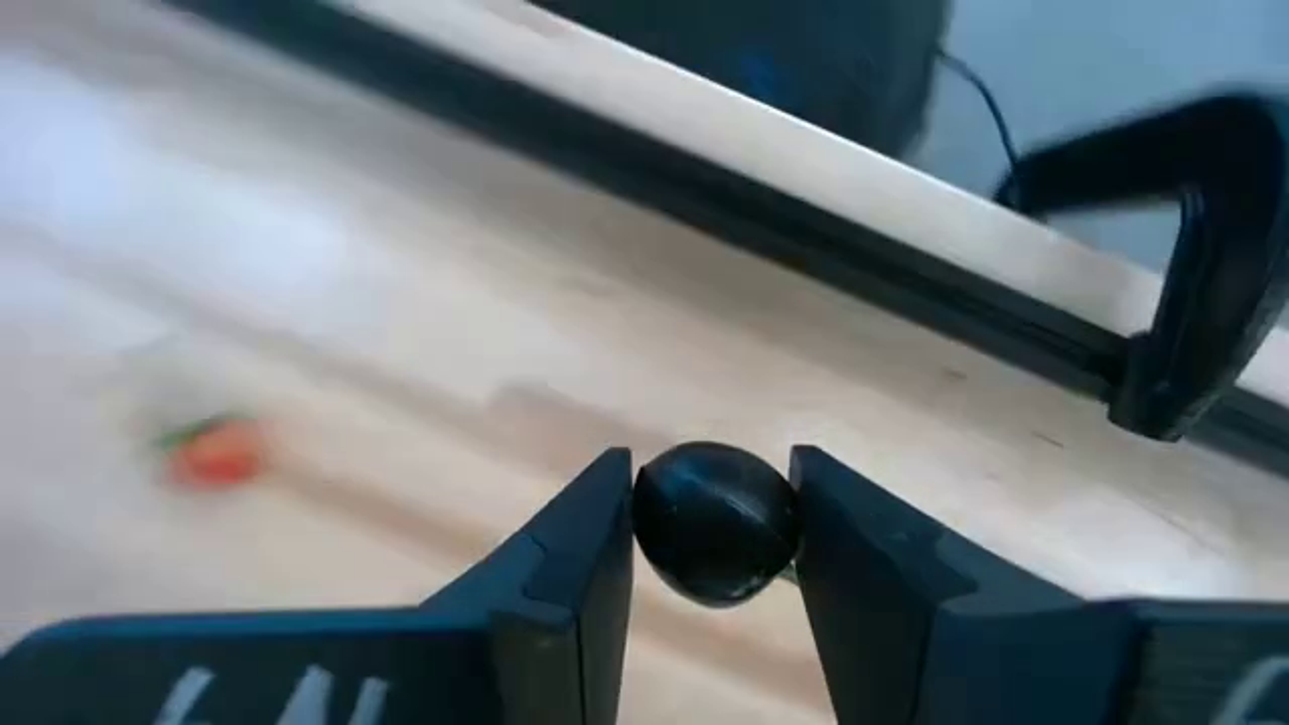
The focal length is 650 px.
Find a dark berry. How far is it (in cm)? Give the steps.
Pixel: (709, 526)
Endpoints: (665, 451), (767, 587)
Size in the image = sqrt((767 - 665)**2 + (587 - 451)**2) = 170 px
Actual size ~ 2.5 cm
Distance = focal length * actual size / size in the image = 650 * 2.5 / 170 = 9.6 cm
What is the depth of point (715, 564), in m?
0.094
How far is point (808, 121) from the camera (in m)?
0.220
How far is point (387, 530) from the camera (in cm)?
23.8
